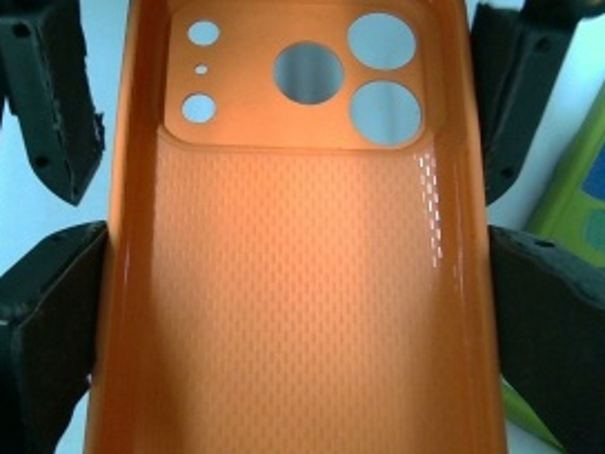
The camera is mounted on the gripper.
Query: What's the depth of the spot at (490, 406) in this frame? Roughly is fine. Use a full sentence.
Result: Looking through the camera, the spot at (490, 406) is about 0.09 m away.
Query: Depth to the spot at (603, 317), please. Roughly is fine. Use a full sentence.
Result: In camera coordinates, the spot at (603, 317) has a depth of 0.07 m.
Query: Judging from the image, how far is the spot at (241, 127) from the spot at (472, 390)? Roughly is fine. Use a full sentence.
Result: The distance from the spot at (241, 127) to the spot at (472, 390) is 0.06 m.
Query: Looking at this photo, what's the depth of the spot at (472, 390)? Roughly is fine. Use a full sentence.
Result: Measured from the camera, the spot at (472, 390) is 0.09 m away.
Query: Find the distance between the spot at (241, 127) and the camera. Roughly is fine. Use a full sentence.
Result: Looking through the camera, the spot at (241, 127) is about 0.10 m away.
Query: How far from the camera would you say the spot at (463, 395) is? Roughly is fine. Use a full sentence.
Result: The z-distance from the camera to the spot at (463, 395) is 0.09 m.
